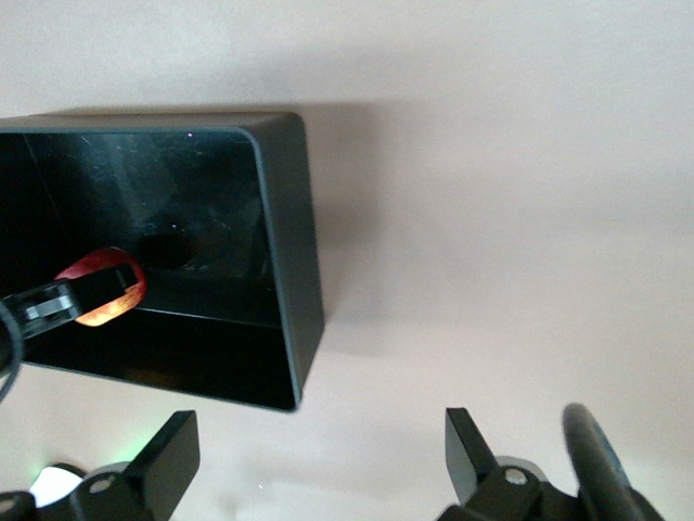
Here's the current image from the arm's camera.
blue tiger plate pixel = no blue tiger plate in view
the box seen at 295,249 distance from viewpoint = 0.329 m
